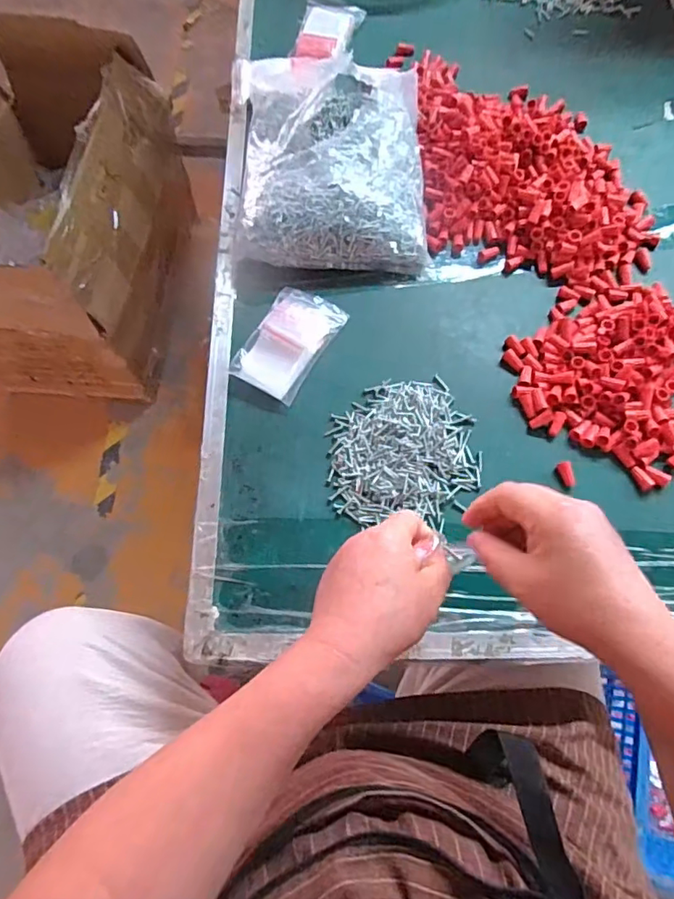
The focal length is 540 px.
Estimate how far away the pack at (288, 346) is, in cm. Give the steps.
Opposite edges: (319, 296), (256, 389)
Physical size ~ 11.1 cm
Size in pixels = sqrt((319 - 256)**2 + (389 - 296)**2) = 112 px
Distance from the camera = focal length * physical size / size in pixels = 540 * 11.1 / 112 = 53.5 cm
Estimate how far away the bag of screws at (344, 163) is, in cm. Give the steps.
Opposite edges: (341, 53), (341, 269)
Physical size ~ 23.5 cm
Size in pixels = 269 - 53 = 216 px
Distance from the camera = focal length * physical size / size in pixels = 540 * 23.5 / 216 = 58.8 cm
